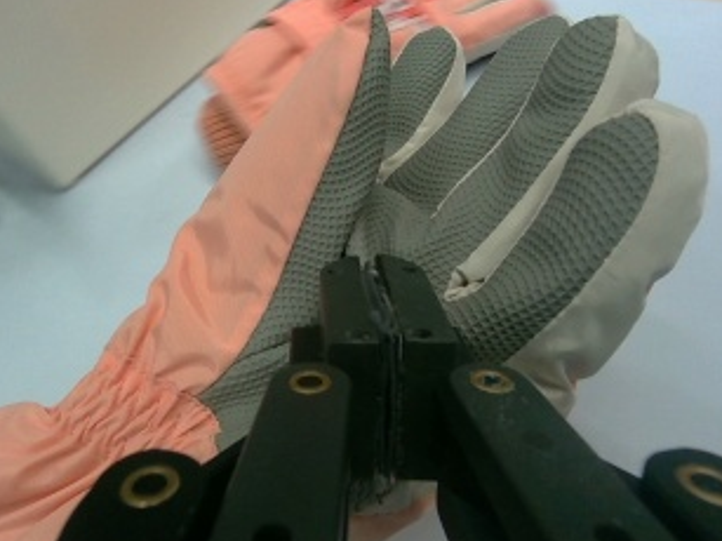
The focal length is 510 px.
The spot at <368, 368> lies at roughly 7.7 cm from the camera.
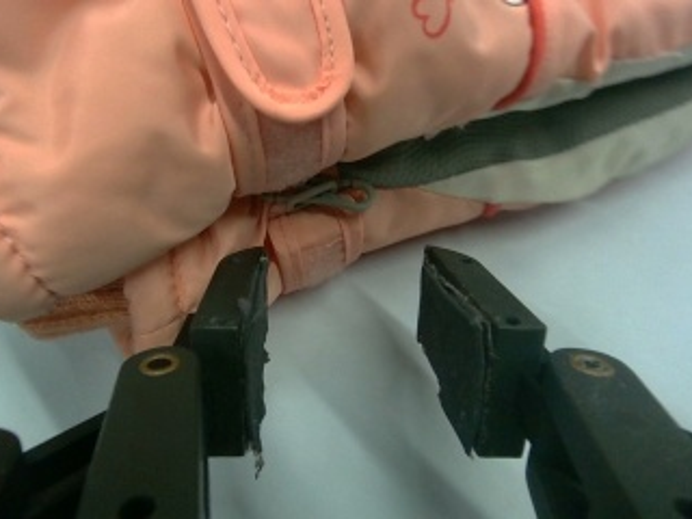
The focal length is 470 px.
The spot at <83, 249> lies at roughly 8.4 cm from the camera.
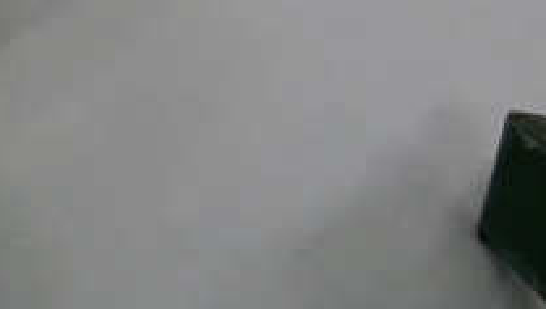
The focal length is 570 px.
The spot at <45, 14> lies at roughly 10.6 cm from the camera.
